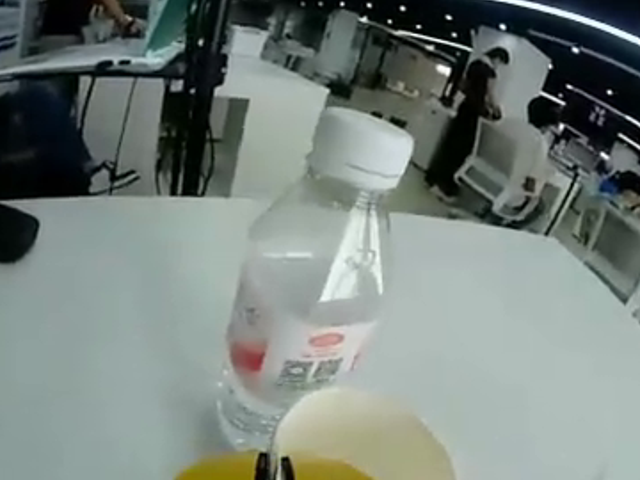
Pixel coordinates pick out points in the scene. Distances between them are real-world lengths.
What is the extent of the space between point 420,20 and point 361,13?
0.86 metres

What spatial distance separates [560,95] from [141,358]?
5.60m

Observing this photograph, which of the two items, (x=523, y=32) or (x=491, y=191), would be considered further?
(x=523, y=32)

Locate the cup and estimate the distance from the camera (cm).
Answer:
(383, 452), 12.8 cm

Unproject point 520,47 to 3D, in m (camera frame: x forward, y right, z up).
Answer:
(4.232, 2.845, 2.771)

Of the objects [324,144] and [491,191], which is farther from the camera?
[491,191]

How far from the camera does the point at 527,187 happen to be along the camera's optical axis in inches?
96.83

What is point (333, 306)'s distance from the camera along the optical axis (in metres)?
0.13

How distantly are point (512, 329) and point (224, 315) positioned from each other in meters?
0.32

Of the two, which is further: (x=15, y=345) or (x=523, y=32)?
(x=523, y=32)

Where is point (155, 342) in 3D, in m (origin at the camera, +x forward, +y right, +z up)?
(0.228, -0.110, -0.067)

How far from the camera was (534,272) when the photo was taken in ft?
1.81

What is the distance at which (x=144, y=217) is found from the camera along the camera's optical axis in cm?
35.2

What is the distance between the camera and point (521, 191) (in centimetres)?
244.5

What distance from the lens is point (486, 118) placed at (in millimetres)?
2719

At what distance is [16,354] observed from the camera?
0.17 metres

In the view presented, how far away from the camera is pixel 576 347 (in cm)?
39.9

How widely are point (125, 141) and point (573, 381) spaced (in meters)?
1.79
